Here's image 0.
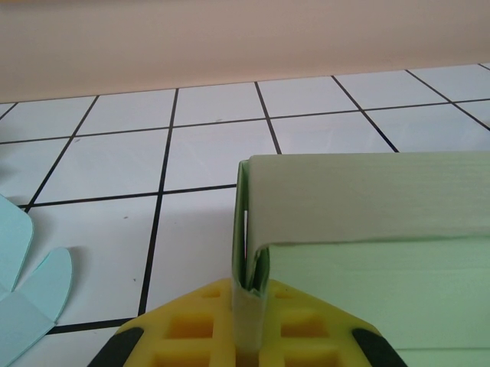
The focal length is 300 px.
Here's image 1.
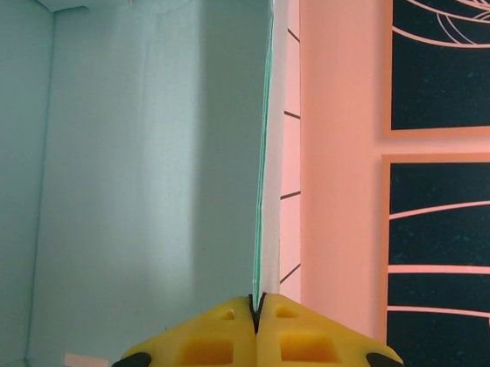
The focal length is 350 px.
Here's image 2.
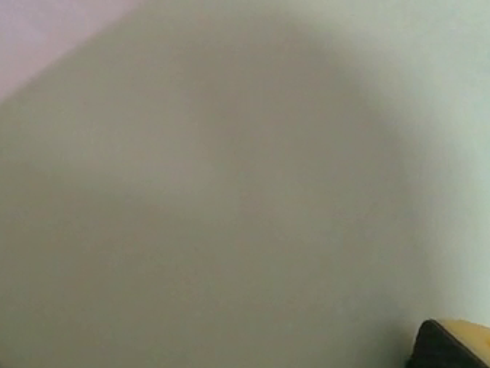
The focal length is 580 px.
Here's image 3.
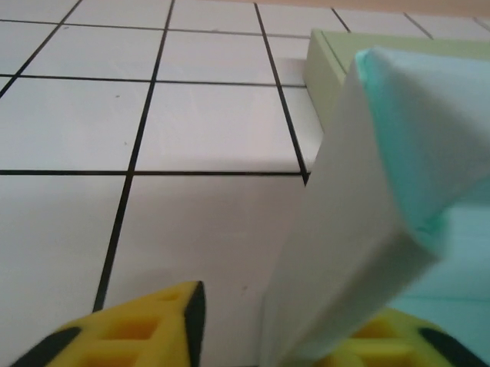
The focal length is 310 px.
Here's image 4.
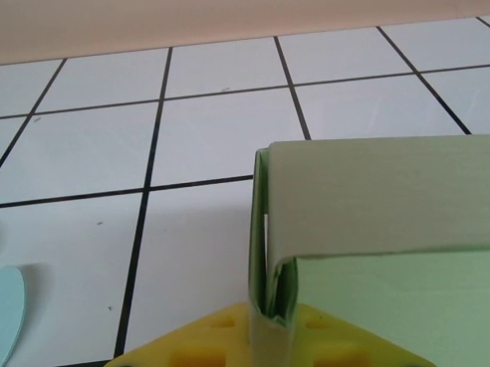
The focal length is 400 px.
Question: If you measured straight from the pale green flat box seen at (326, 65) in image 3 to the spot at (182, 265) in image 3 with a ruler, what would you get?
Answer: Roughly 156 mm.

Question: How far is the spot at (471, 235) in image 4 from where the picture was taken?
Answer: It's about 72 mm away.

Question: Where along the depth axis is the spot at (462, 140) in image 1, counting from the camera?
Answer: Somewhere near 418 mm.

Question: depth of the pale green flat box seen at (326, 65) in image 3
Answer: Somewhere near 201 mm.

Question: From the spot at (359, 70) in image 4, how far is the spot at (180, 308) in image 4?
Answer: Best guess: 235 mm.

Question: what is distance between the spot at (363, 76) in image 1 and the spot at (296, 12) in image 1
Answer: About 121 mm.

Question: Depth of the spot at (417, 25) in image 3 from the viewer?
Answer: Somewhere near 377 mm.

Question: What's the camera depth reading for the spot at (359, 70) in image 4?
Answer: 311 mm or so.

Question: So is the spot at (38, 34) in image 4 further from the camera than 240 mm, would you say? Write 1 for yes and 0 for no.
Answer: 1

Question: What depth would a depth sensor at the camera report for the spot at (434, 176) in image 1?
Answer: The camera is 433 mm from the spot at (434, 176) in image 1.

